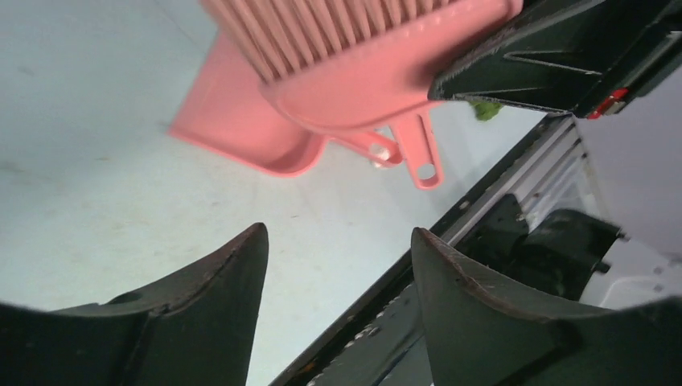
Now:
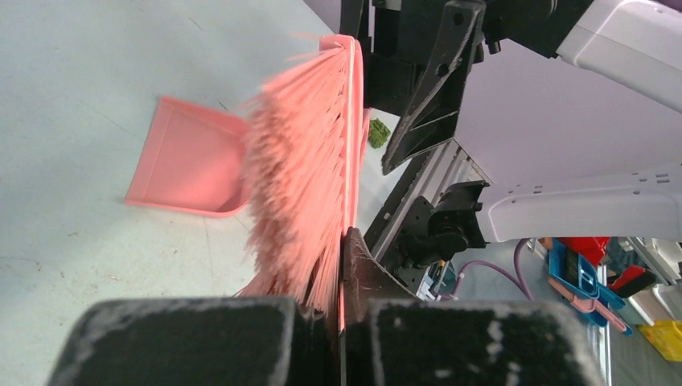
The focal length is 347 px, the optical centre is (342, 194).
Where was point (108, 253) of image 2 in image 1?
[140, 190]
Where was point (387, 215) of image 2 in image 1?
[464, 204]
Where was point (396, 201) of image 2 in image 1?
[481, 190]
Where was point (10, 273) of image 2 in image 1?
[29, 191]
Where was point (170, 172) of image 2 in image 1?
[228, 102]
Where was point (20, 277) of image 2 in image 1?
[39, 198]
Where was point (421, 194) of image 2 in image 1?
[513, 190]
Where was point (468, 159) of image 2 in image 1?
[583, 157]
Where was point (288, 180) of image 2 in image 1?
moved
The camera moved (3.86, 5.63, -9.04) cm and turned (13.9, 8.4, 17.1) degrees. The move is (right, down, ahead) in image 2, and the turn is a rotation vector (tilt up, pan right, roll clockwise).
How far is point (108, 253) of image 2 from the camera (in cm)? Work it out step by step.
Same point in image 1: (140, 190)
Lens distortion: small
Without the rotation = (140, 190) rotated by (-13.9, -8.4, -17.1) degrees = (75, 358)
Shift in y = 358 - 253 = 105 px
Pixels from centre = 358 - 194 = 164 px
Depth = (focal length × move down - pixels from centre × move ahead) / shift = (347 × 5.63 - 164 × (-9.04)) / 105 = (1953.61 - (-1482.56)) / 105 = 3436.17 / 105 = 32.7 cm
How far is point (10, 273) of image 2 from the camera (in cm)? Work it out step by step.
Same point in image 1: (29, 191)
Lens distortion: small
Without the rotation = (29, 191) rotated by (-13.9, -8.4, -17.1) degrees = (-75, 408)
Shift in y = 408 - 273 = 135 px
Pixels from centre = 408 - 194 = 214 px
Depth = (focal length × move down - pixels from centre × move ahead) / shift = (347 × 5.63 - 214 × (-9.04)) / 135 = (1953.61 - (-1934.56)) / 135 = 3888.17 / 135 = 28.8 cm
